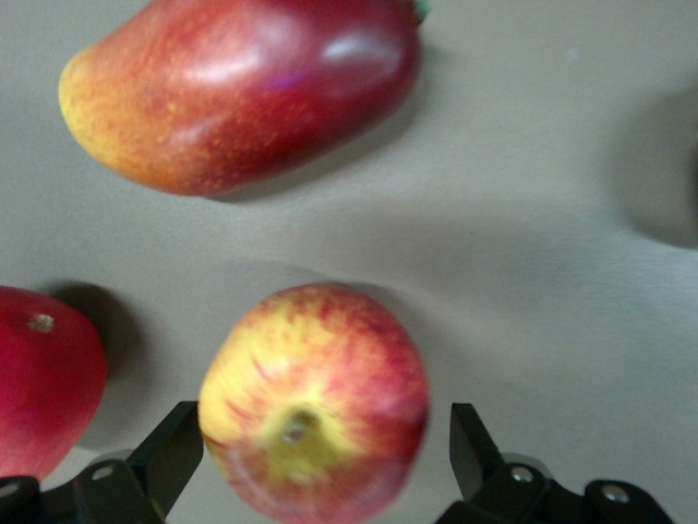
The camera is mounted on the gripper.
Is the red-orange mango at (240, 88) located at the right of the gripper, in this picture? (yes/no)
No
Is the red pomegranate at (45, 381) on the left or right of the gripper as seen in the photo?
Left, I think.
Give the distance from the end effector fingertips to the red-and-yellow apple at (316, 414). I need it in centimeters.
My estimate: 5.2 cm.
